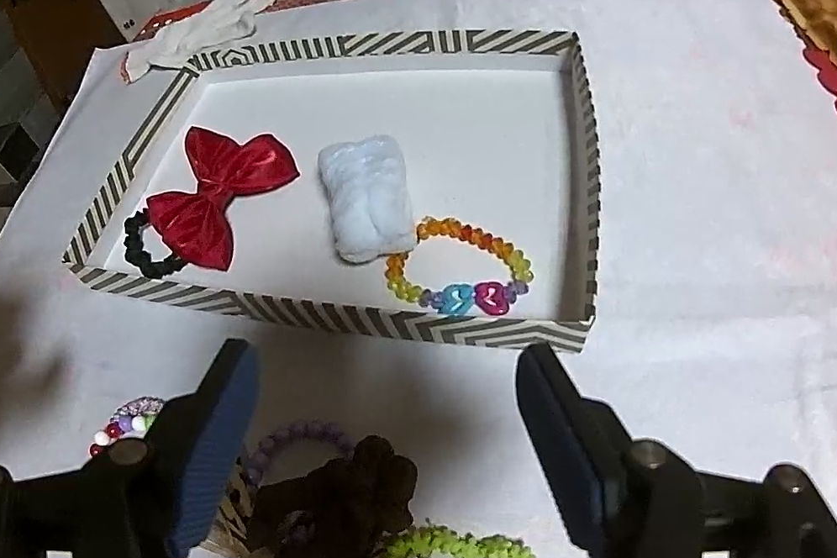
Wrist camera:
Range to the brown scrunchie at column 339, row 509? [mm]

194 millimeters.

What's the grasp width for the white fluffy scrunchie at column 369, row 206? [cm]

4.5 centimeters.

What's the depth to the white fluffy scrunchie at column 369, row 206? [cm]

27.0 centimeters.

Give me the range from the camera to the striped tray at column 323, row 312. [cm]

25.1 centimeters.

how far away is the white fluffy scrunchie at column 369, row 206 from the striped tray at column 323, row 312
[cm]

6.0 centimeters.

